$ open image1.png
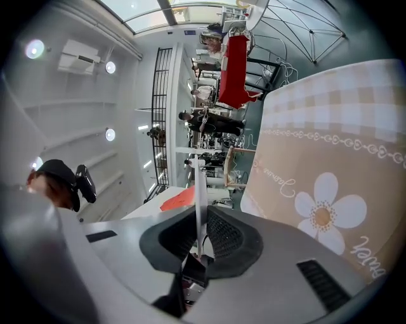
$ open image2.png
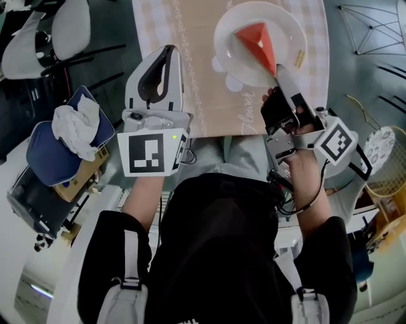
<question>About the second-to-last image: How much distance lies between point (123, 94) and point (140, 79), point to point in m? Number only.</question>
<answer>1.20</answer>
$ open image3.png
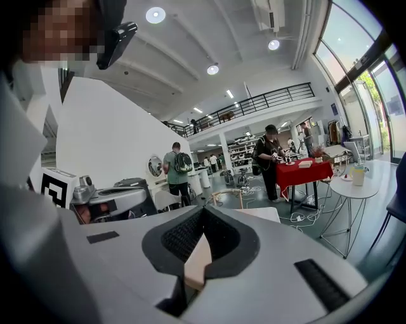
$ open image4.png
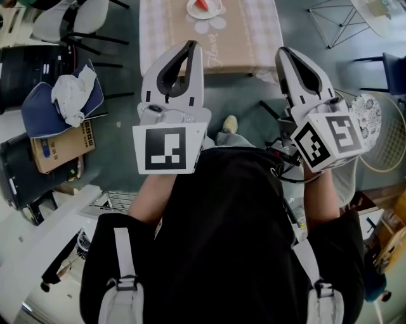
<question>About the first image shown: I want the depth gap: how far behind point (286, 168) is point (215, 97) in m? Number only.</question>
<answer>2.08</answer>
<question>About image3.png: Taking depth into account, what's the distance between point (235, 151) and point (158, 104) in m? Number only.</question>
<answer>6.21</answer>
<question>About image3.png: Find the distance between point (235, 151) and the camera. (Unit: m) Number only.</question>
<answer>4.92</answer>
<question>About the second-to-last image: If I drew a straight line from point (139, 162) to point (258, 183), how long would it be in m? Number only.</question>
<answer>3.55</answer>
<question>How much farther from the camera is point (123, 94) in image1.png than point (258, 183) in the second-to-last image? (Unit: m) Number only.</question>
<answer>0.80</answer>
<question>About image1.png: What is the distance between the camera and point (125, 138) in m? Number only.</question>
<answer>4.60</answer>
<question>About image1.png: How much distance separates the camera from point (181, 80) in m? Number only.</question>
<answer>3.82</answer>
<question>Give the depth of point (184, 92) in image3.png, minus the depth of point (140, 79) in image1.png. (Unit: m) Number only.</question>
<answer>2.11</answer>
